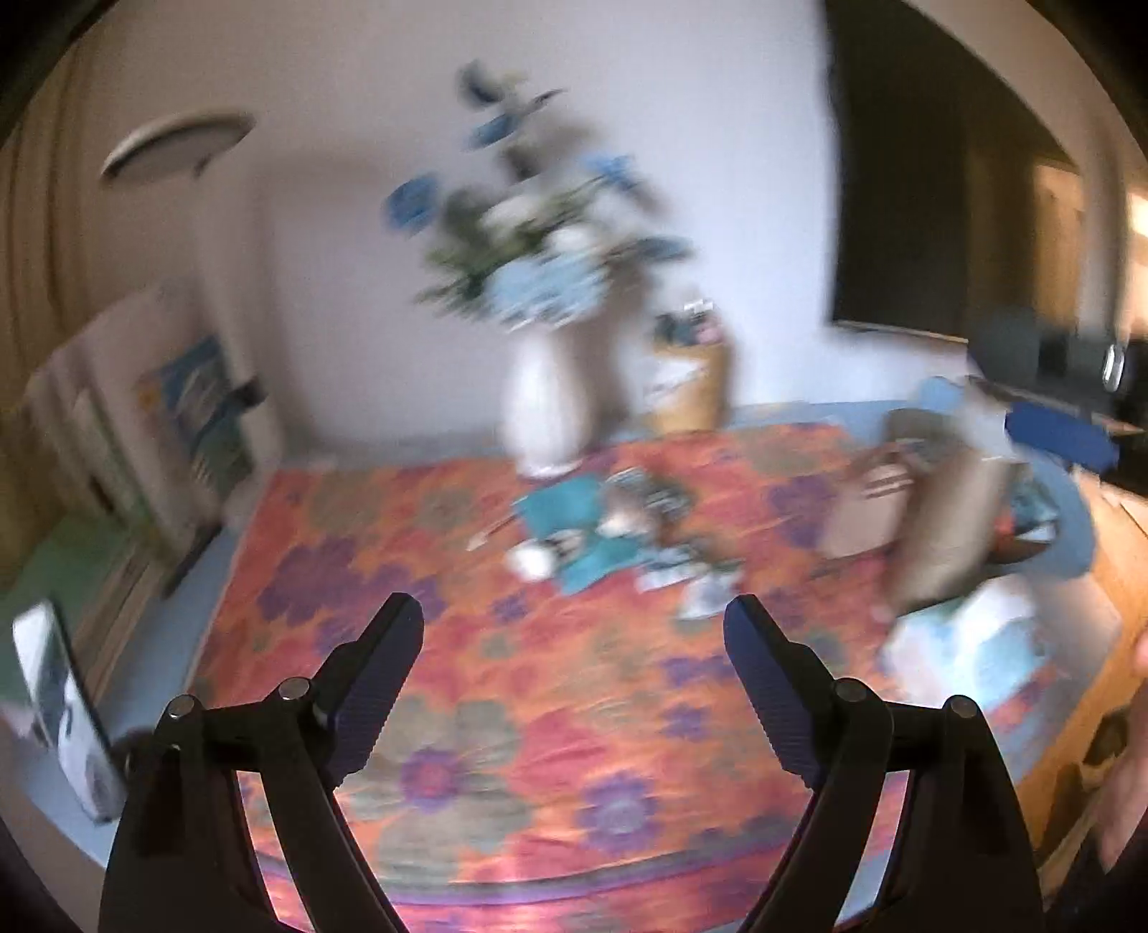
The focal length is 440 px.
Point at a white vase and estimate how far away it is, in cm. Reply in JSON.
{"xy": [547, 406], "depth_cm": 41.7}
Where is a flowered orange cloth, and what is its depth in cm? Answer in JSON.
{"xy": [572, 766], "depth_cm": 21.9}
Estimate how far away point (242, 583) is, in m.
0.331
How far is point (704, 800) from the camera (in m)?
0.192
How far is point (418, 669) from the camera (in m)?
0.276
